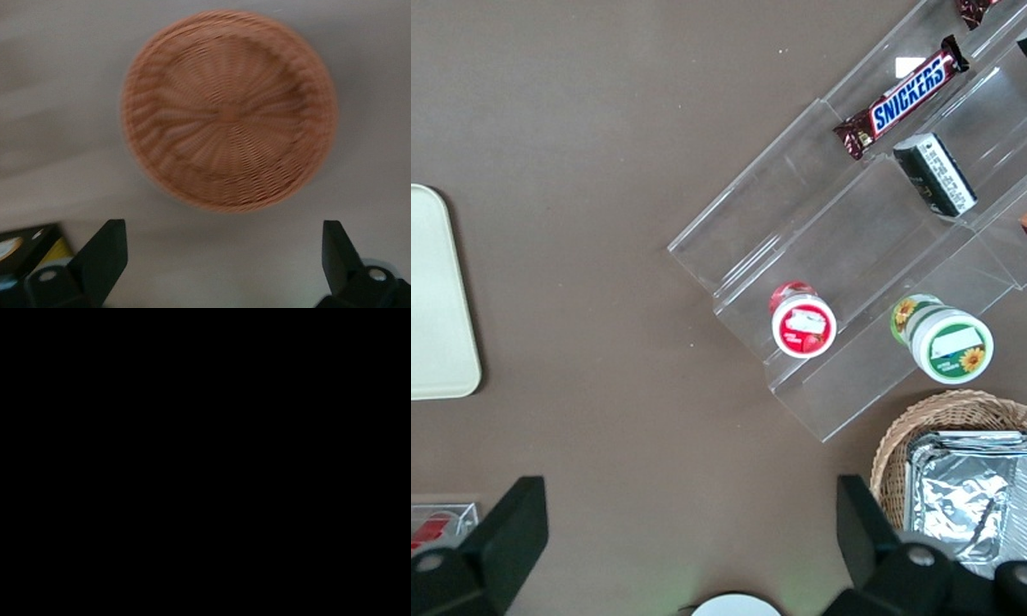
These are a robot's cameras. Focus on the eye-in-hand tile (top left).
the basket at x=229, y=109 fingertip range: 33.7 cm.
